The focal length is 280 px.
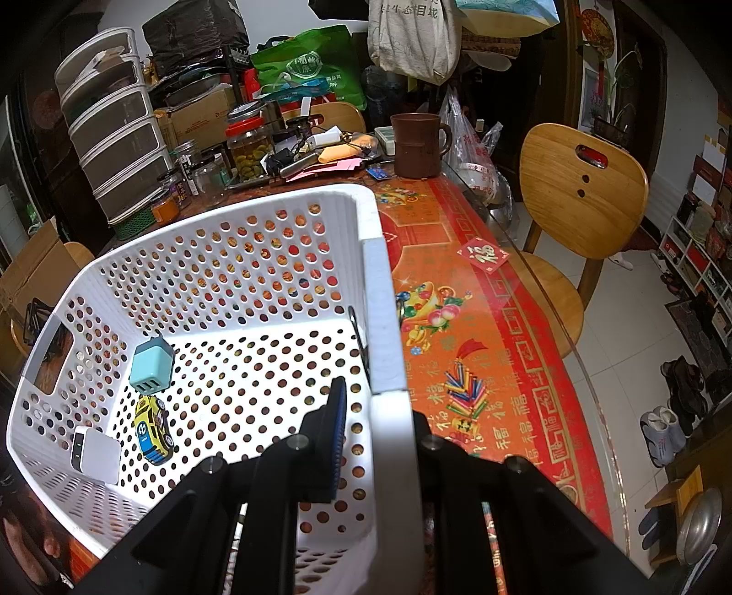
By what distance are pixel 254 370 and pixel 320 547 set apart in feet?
0.488

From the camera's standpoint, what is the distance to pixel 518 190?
2.677ft

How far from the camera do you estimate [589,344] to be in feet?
3.056

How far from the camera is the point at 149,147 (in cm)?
45.4

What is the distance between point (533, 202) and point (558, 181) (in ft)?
0.376

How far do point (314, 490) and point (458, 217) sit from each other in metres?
0.382

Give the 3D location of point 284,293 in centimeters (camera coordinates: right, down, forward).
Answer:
(-6.6, -1.7, 22.8)

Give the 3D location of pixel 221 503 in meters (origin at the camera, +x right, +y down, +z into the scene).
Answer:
(-0.038, 0.050, 0.055)

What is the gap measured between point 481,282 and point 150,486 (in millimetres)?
371

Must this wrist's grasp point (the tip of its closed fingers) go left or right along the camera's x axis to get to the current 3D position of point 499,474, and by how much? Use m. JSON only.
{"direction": "right", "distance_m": 0.039}

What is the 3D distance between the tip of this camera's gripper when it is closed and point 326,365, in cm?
9.5

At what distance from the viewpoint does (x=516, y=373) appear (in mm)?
205

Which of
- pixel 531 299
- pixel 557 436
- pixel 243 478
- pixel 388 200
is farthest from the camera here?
pixel 388 200

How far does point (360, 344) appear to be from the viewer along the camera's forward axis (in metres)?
0.222

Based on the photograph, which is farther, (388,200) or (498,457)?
(388,200)

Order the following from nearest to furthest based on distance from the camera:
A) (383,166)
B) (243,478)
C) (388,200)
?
(243,478) < (388,200) < (383,166)

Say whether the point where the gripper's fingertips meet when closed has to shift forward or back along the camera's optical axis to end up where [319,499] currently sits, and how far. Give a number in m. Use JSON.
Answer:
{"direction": "back", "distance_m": 0.063}

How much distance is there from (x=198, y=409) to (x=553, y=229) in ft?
3.080

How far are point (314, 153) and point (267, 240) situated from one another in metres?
0.411

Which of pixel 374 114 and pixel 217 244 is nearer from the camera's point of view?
pixel 217 244

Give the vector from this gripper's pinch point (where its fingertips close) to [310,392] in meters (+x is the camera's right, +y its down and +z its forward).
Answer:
(-0.041, 0.022, 0.076)

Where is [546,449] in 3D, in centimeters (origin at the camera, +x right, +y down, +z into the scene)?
(13.6, 10.0, 15.9)

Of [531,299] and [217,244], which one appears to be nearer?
[217,244]

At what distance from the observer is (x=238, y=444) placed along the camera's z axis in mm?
179

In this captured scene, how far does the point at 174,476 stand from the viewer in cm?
15.9

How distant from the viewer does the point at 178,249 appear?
0.627 feet

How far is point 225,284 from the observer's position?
0.218 m
